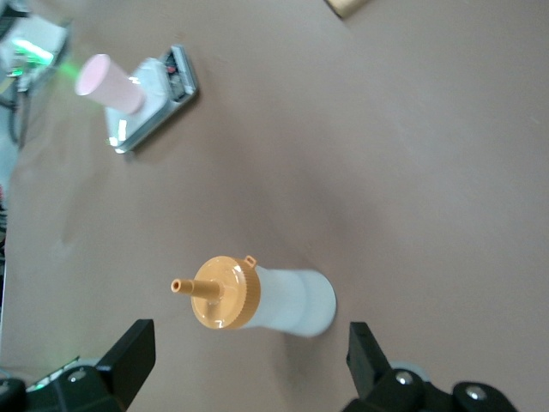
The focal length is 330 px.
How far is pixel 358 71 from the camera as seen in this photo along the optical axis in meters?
0.43

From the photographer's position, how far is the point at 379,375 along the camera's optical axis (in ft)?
0.36

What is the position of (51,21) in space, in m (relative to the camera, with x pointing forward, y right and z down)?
(1.014, -0.693, -0.572)

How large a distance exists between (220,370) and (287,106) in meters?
0.36

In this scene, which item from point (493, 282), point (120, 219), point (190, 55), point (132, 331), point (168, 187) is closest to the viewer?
point (132, 331)

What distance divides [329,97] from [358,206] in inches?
6.28

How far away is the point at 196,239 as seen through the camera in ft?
1.59

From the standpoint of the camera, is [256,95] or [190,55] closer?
[256,95]

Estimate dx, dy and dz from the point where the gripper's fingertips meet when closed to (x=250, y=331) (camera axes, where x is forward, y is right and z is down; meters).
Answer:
(0.231, -0.021, 0.088)

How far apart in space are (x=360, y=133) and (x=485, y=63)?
14.4cm

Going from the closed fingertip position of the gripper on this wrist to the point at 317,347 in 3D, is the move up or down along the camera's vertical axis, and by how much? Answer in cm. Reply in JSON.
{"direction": "down", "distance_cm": 8.8}

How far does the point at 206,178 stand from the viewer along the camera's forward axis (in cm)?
51.0

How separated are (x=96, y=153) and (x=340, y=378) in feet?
2.14

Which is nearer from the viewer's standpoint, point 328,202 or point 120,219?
point 328,202

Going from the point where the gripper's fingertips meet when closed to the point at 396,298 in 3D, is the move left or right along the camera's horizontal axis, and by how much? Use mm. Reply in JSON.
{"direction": "right", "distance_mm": 129}

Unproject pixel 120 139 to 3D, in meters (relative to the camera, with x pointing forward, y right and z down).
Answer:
(0.604, -0.285, -0.124)

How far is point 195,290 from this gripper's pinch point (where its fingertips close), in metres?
0.07

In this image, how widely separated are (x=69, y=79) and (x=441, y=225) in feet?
3.27

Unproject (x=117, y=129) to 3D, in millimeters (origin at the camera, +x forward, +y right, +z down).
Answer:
(620, -300, -147)

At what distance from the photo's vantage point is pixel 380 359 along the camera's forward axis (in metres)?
0.12

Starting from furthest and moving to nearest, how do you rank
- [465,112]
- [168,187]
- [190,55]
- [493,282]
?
[190,55], [168,187], [465,112], [493,282]

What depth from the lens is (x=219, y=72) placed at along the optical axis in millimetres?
571

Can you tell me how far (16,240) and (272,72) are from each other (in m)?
0.72

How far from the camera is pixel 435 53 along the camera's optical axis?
14.92 inches

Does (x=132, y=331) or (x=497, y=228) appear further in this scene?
(x=497, y=228)

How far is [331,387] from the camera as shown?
1.083 feet

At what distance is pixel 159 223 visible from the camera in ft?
1.75
